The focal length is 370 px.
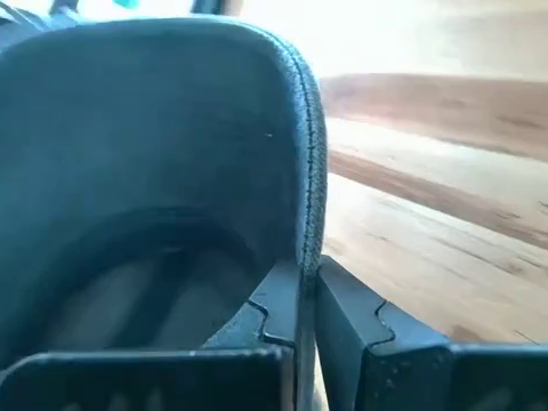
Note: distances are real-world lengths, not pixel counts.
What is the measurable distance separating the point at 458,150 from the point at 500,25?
8.3 cm

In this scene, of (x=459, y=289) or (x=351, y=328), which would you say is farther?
(x=459, y=289)

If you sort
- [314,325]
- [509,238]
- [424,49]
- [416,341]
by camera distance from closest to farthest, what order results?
[416,341]
[314,325]
[509,238]
[424,49]

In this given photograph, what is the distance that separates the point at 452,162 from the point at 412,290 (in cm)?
8.6

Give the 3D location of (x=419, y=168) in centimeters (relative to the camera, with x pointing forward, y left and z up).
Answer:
(25.4, -9.9, 2.5)

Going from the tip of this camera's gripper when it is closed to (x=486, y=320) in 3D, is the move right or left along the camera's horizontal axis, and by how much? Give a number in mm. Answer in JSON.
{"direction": "right", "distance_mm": 108}

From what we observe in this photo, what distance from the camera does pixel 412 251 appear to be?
24.4cm

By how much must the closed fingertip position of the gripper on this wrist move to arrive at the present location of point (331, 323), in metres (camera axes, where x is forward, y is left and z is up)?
(-0.032, -0.002, -0.006)

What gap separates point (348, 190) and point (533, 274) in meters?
0.136

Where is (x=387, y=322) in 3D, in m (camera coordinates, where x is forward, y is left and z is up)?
(0.066, -0.020, -0.021)

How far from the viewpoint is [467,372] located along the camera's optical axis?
0.035 m

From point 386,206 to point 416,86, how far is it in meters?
0.090

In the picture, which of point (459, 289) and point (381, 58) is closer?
point (459, 289)

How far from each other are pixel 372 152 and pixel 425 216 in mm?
68

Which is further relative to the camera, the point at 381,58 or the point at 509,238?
the point at 381,58

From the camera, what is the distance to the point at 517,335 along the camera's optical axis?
0.192m

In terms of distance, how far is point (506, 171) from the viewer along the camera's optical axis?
21.4cm

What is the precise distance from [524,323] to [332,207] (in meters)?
0.150

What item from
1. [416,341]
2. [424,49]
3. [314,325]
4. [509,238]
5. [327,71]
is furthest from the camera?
[327,71]

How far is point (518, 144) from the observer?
0.695 ft

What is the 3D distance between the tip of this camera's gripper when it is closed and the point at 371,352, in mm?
53

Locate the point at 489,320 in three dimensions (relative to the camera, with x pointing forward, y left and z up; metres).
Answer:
(0.203, -0.119, -0.063)

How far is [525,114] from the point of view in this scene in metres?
0.213

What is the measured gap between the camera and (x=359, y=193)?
28.6 cm

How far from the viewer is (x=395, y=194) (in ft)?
0.861

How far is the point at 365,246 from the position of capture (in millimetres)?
271

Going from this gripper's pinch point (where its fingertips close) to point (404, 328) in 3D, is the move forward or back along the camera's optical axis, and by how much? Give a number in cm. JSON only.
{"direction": "back", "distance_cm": 4.6}
